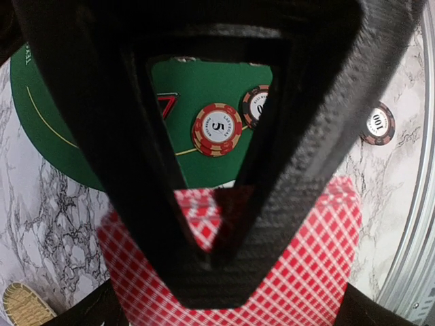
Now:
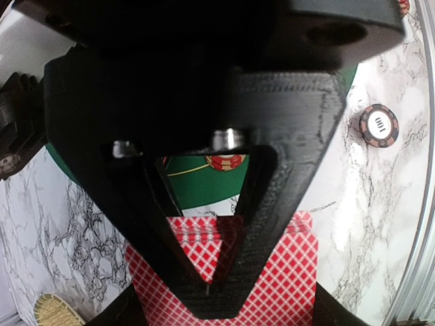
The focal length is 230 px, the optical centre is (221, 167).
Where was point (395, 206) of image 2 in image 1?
[385, 205]
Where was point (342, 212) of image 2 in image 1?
hidden
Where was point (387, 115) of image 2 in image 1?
[385, 113]
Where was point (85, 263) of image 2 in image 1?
[56, 251]
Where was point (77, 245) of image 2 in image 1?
[48, 231]
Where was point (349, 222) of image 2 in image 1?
hidden
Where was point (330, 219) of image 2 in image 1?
hidden
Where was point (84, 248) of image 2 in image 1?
[56, 234]
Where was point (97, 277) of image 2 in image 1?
[69, 266]
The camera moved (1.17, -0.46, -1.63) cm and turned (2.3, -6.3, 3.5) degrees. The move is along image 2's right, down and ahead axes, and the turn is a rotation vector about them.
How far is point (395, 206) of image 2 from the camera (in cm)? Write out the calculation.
Same point in image 1: (385, 205)
Lens distortion: too large to triangulate
Depth ~ 18.8 cm
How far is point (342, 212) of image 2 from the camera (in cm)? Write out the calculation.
Same point in image 1: hidden, so can't triangulate
Depth ~ 20.0 cm
